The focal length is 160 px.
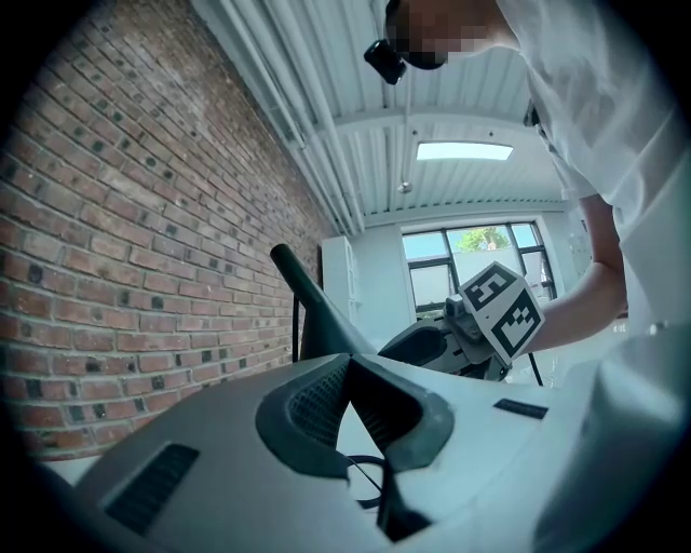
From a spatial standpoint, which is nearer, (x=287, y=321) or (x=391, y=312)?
(x=287, y=321)

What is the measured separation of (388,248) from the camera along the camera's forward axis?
2.955 metres

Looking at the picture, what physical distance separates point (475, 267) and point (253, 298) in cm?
359.9

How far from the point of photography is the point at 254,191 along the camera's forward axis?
0.805 m

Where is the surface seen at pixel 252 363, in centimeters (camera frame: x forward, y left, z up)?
(65.2, 45.3, -42.2)

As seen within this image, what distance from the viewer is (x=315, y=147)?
1222mm

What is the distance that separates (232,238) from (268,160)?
697mm

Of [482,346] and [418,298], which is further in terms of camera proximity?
[418,298]

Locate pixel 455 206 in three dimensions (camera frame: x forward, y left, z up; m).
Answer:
(2.741, -2.104, 1.328)

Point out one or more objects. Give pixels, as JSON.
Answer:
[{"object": "lamp", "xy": [314, 313]}]

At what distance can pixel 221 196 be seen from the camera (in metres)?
0.582

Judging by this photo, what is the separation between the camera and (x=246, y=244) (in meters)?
0.738

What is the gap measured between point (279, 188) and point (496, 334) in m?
1.352

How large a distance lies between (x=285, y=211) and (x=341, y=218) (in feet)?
4.692

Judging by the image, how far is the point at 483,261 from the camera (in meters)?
2.727

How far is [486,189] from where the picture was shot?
89.14 inches

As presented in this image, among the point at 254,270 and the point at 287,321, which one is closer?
the point at 254,270

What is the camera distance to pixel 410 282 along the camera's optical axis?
9.191 feet
